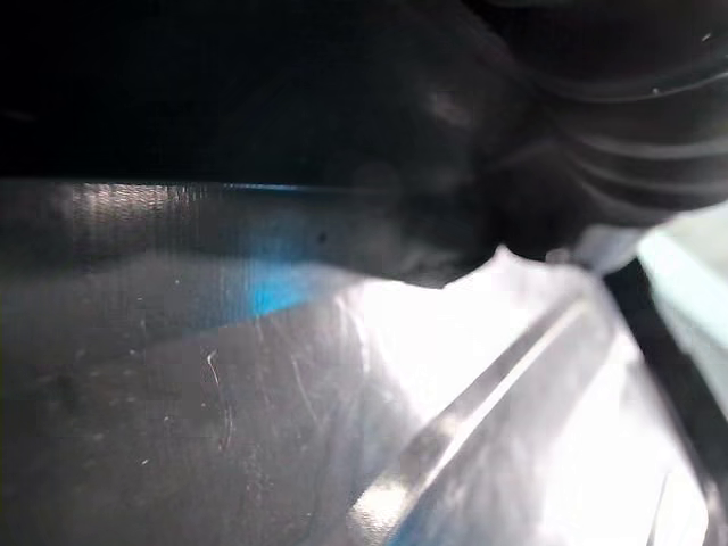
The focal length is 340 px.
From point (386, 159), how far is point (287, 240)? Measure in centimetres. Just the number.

2.6

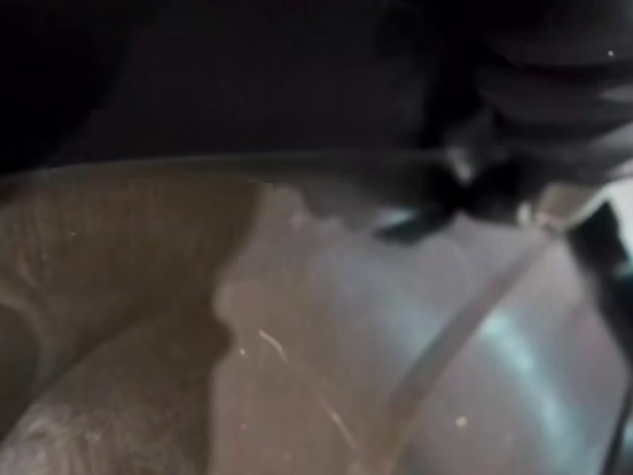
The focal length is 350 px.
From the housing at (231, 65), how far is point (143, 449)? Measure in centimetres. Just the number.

16.6

